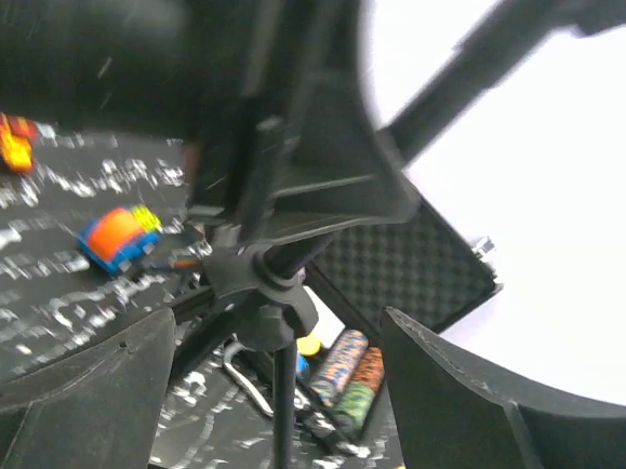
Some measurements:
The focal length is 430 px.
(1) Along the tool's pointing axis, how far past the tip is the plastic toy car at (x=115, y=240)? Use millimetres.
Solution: Around 239 mm
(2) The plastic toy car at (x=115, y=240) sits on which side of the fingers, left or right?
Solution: Left
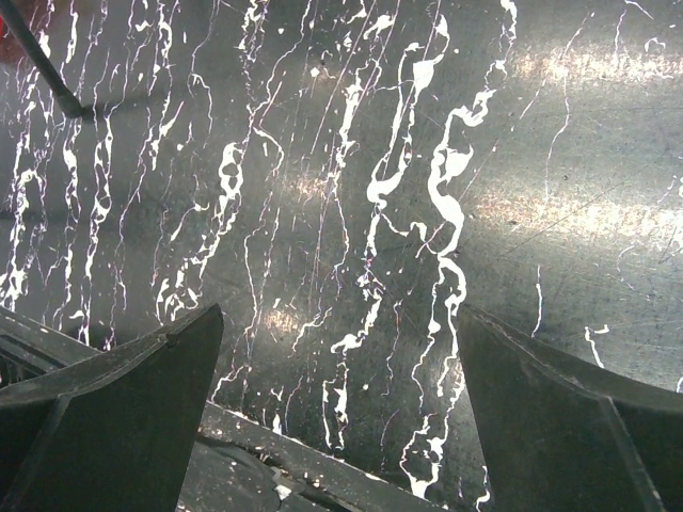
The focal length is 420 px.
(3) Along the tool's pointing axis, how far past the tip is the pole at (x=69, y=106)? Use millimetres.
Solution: Around 294 mm
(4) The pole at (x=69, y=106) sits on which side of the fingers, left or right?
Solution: Left
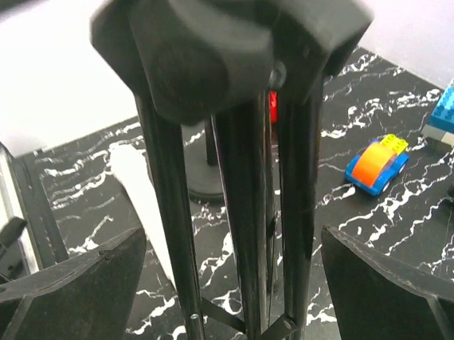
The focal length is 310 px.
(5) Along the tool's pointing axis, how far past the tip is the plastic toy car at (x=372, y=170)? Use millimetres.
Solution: Around 209 mm
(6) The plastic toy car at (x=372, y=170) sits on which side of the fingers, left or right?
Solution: Right
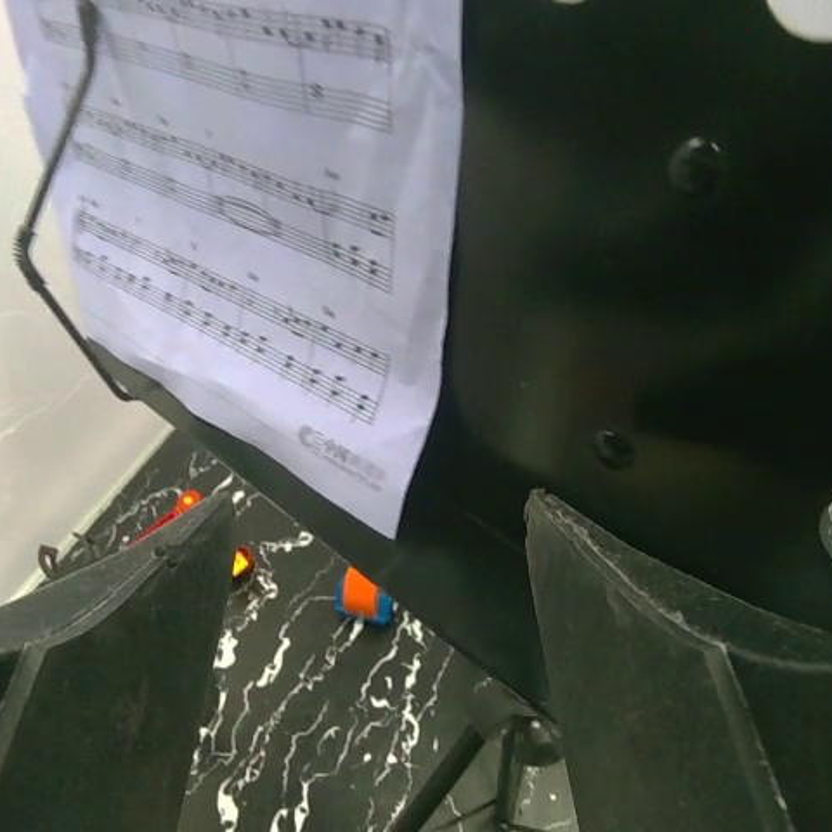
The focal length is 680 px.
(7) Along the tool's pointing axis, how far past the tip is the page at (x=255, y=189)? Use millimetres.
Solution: Around 97 mm
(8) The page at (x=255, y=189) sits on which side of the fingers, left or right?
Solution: Left
